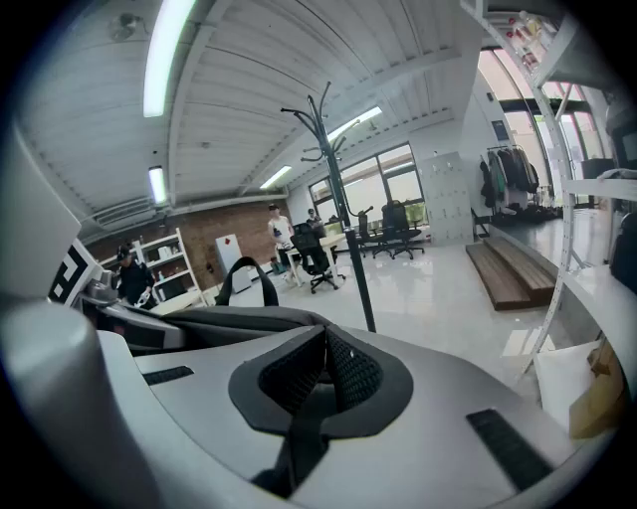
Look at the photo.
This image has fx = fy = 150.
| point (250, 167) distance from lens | 2.99 meters |
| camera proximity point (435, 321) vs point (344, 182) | point (435, 321) |
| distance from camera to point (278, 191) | 4.99 meters |
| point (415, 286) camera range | 1.70 meters |
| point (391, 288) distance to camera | 1.86 meters |
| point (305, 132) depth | 2.12 meters |
